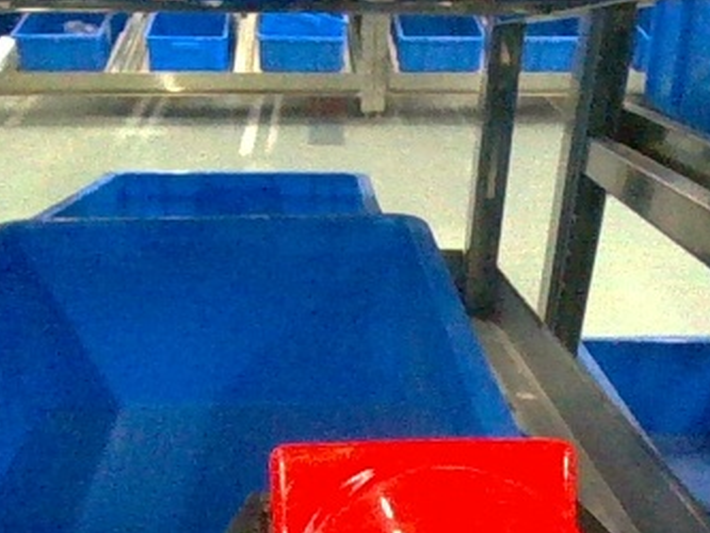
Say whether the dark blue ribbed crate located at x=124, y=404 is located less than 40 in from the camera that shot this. Yes
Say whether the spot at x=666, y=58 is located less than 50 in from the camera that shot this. Yes
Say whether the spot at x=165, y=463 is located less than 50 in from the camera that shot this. Yes
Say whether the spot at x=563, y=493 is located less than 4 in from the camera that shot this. Yes
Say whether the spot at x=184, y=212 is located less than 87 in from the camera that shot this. Yes
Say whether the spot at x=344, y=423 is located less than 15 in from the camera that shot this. No
